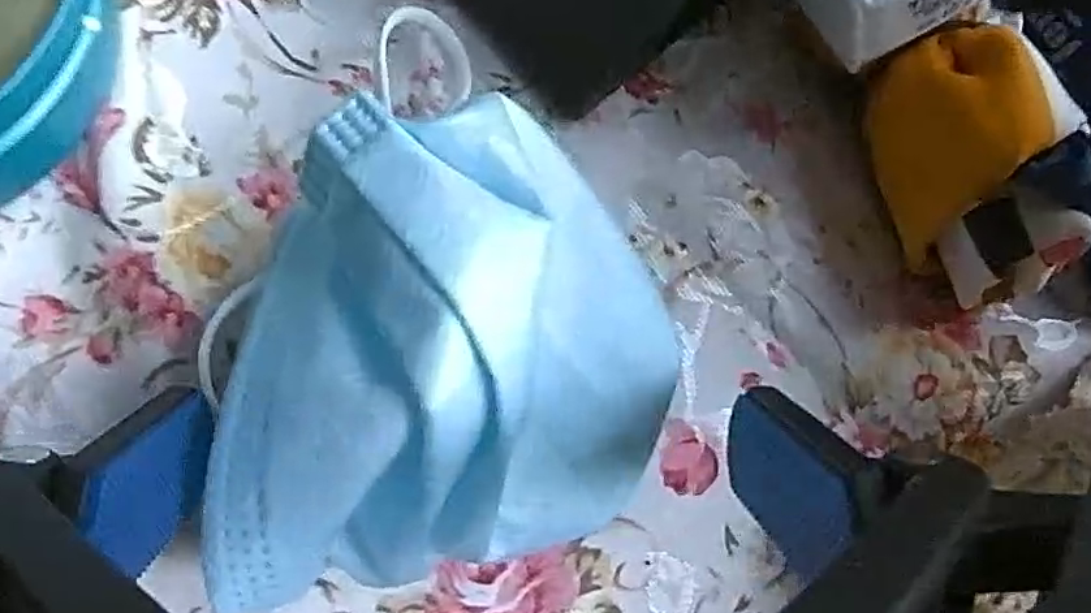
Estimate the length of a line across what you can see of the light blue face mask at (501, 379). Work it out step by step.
Real size ≈ 6.5 cm
Edges: (255, 290), (655, 435)
Size in the image = √((655 − 255)² + (435 − 290)²) = 425 px
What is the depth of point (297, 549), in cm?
12.8
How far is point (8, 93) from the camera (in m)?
0.150
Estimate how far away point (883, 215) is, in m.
0.225
